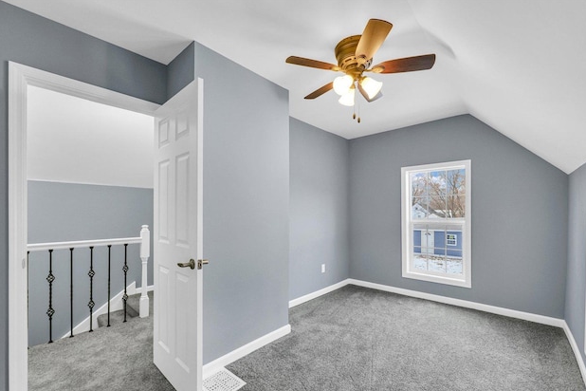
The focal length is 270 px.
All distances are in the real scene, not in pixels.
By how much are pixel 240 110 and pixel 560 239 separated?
364cm

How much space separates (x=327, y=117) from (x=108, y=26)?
2.48 m

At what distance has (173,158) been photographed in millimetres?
1945

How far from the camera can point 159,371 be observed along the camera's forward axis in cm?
211

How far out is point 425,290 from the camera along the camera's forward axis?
3.78 meters

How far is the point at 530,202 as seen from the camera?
121 inches

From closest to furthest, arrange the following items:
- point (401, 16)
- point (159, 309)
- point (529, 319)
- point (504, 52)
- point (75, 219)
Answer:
point (504, 52)
point (401, 16)
point (159, 309)
point (529, 319)
point (75, 219)

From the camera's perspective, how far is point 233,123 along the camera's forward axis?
2318 mm

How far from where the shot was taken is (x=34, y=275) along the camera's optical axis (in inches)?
142

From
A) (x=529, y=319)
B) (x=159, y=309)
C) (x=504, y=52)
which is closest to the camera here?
(x=504, y=52)

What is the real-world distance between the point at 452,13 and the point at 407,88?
4.66 feet

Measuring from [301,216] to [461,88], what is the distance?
2316 mm

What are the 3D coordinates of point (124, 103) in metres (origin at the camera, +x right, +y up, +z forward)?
(-1.27, 0.69, 2.05)

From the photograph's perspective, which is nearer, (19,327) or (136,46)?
(19,327)

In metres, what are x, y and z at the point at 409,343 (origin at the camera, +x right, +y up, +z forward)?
(1.12, -1.42, 2.57)

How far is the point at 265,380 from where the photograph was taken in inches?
79.5

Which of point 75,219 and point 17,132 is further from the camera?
point 75,219

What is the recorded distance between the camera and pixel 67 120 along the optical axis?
288 cm

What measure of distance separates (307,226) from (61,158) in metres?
3.26

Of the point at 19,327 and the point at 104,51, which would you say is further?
the point at 104,51

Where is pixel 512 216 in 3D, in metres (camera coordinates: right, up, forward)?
(2.62, -0.26, 3.19)

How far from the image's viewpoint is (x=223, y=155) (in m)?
2.23

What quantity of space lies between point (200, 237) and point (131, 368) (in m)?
1.44
